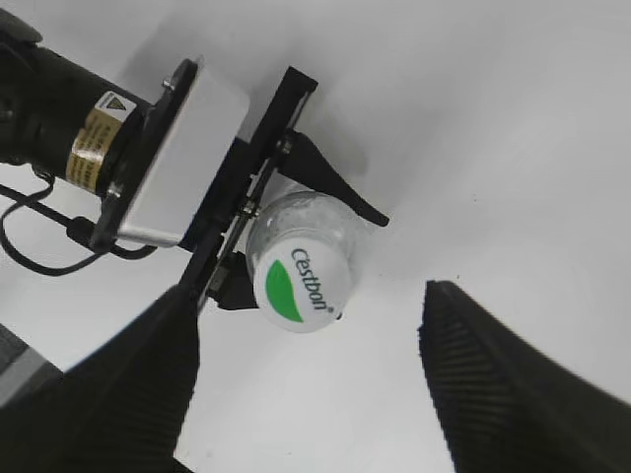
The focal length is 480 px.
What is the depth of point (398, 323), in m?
0.34
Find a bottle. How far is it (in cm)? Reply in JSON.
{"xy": [308, 238], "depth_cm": 16.0}
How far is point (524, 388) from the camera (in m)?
0.07
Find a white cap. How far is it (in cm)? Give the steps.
Location: (303, 280)
Endpoints: (258, 262), (344, 305)
Apparent span = sqrt((344 - 258)^2 + (305 - 262)^2) = 96 px
Physical span: about 3.2 cm
Depth = focal length * physical span / apparent span = 480 * 3.2 / 96 = 16.0 cm
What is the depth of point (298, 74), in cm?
26.7
